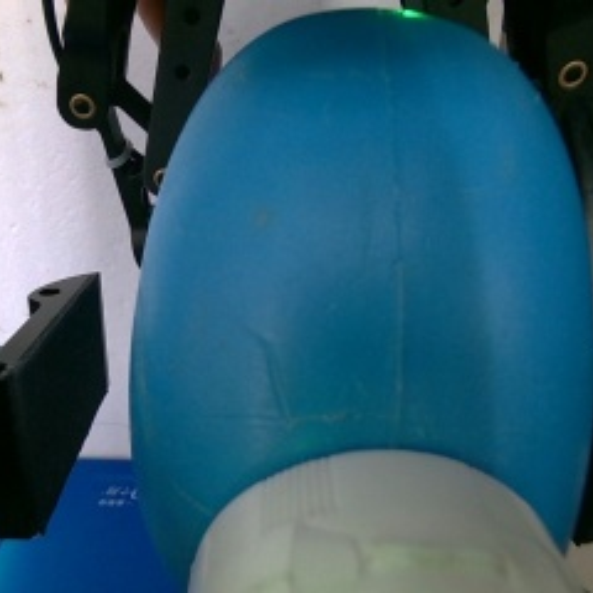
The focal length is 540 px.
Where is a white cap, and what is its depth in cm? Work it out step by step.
Position in the image: (374, 522)
Endpoints: (216, 521), (537, 521)
Size in pixels = 537 − 216 = 321 px
Real size ≈ 3.2 cm
Depth = focal length × real size ÷ size in pixels = 540 × 3.2 ÷ 321 = 5.4 cm
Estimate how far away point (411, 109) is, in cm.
6.3
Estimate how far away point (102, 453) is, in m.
0.319
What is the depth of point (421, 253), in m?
0.060
